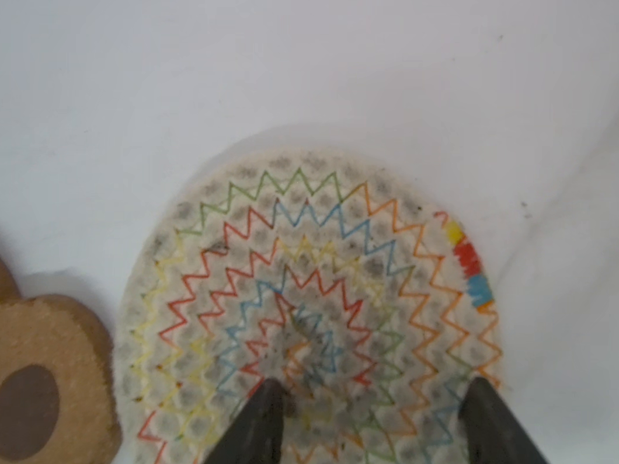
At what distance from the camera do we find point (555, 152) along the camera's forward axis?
9.3 centimetres

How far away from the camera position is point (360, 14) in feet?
0.34

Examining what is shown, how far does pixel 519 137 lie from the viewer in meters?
0.10

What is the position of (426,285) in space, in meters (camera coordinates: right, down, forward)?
(0.030, 0.012, 0.097)

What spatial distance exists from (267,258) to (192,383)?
0.04 metres

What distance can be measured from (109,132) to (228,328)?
64 millimetres

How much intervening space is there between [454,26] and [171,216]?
9.2cm

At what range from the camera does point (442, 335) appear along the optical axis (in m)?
0.10

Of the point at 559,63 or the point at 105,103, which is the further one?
the point at 105,103

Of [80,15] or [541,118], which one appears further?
[80,15]

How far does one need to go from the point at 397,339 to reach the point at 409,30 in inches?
3.03

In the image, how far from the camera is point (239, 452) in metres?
0.08

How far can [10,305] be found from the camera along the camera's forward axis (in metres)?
0.13

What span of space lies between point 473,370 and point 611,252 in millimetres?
46

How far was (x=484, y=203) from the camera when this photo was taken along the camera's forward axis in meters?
0.10

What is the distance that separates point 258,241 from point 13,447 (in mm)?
87

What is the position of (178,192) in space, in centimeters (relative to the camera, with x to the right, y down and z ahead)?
(-3.6, -1.1, 11.9)

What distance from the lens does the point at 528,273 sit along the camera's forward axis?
9.7cm

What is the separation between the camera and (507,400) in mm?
101

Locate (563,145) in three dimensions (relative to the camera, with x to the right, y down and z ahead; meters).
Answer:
(0.067, -0.021, 0.092)

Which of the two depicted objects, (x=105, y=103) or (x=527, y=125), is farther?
(x=105, y=103)
